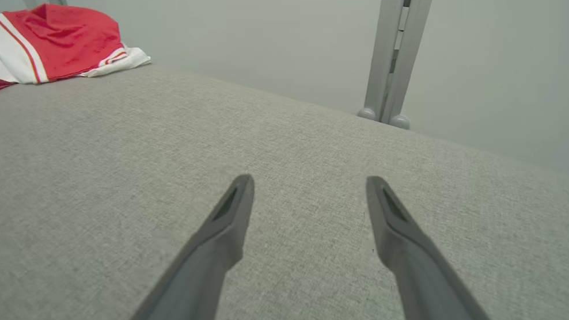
(1) please estimate depth for the surface at [436, 194]
Write numbers in words.
Solution: Nineteen centimetres.
(2) Not the pixel distance, the real one: how far is the surface at [268, 176] from the surface at [365, 134]? Write numbers in words.
Solution: Eleven centimetres.
(3) How far apart, point to point, are the surface at [326, 53] and the surface at [181, 208]? Write numbers in words.
Solution: Forty-eight centimetres.
(4) Is the surface at [181, 208] nearer the camera than the surface at [365, 134] is? True or false?
Solution: True.
(5) depth check: the surface at [326, 53] beyond the surface at [301, 122]? True or false?
Solution: True.
(6) In this picture, how far from the camera is the surface at [268, 176]? Write numbers in words.
Solution: Twenty-one centimetres.
(7) Say the depth of the surface at [520, 190]. Write numbers in words.
Solution: Twenty centimetres.
